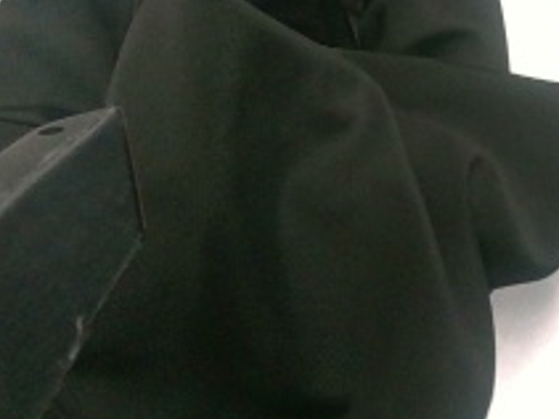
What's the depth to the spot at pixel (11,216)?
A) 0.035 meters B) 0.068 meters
B)

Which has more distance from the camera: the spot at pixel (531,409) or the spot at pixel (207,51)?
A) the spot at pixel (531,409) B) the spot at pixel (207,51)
A)

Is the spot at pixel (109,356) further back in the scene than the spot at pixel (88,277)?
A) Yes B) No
A)

